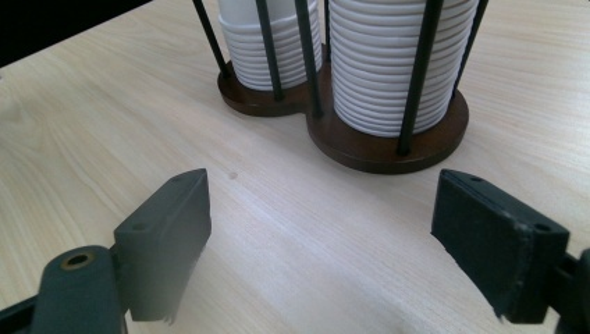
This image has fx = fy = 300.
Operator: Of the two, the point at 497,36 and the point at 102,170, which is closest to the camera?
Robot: the point at 102,170
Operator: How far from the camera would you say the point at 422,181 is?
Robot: roughly 17.5 cm
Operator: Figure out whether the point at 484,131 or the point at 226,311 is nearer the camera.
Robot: the point at 226,311
